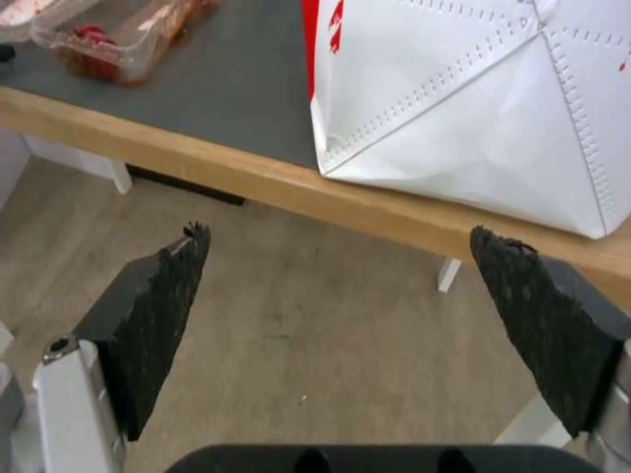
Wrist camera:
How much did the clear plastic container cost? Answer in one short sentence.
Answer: I can't tell its price from the photo.
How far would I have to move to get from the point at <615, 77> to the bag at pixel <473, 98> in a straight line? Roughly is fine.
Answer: ~6 cm
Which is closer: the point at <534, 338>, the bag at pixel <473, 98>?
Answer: The point at <534, 338> is closer to the camera.
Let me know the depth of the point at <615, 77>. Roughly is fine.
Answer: Roughly 16 cm.
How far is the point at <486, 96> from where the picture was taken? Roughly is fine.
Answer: About 18 cm from the camera.
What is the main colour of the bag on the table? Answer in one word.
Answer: White
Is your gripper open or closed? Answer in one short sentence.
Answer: My gripper is open.
